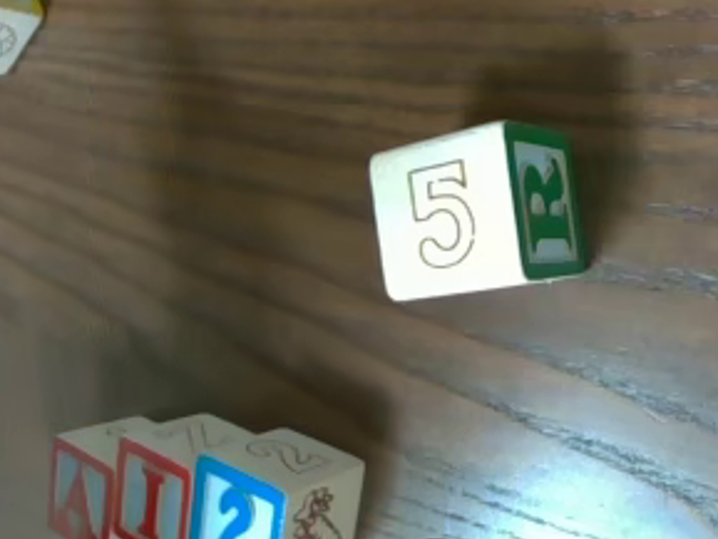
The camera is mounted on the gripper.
**Question:** Quick one: depth of the spot at [199, 85]? Round it.
**Answer:** 9 inches.

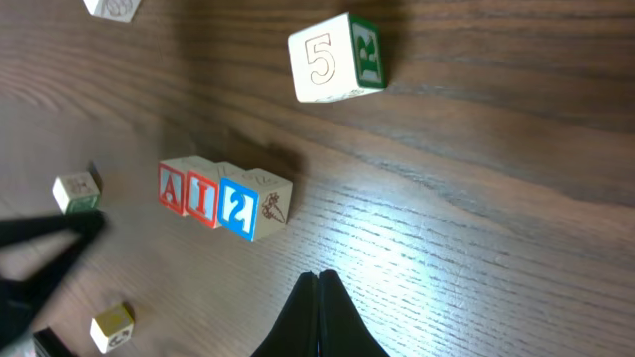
**Question:** Quick one: depth of the spot at [301, 201]? Round it.
**Answer:** 7 inches.

